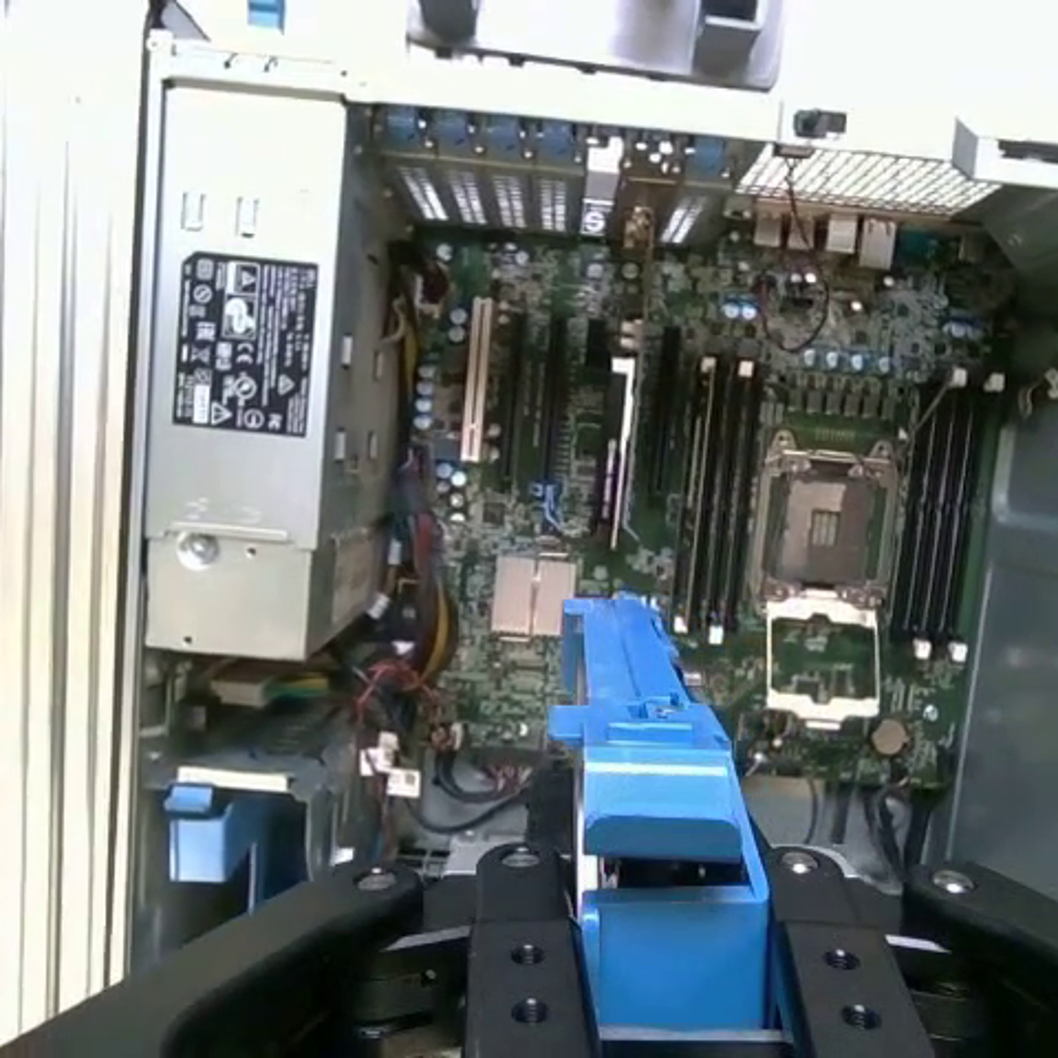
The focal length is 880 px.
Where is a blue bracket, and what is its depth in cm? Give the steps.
Location: (675, 957)
Endpoints: (582, 827), (741, 802)
Apparent size = √((741 - 582)² + (827 - 802)²) = 161 px
Real size ≈ 2.1 cm
Depth = focal length × real size / apparent size = 880 × 2.1 / 161 = 11.5 cm
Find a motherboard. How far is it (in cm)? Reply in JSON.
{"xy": [737, 430], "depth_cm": 47.7}
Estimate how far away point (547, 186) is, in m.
0.384
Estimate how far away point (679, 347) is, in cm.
47.0
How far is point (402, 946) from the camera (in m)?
0.106
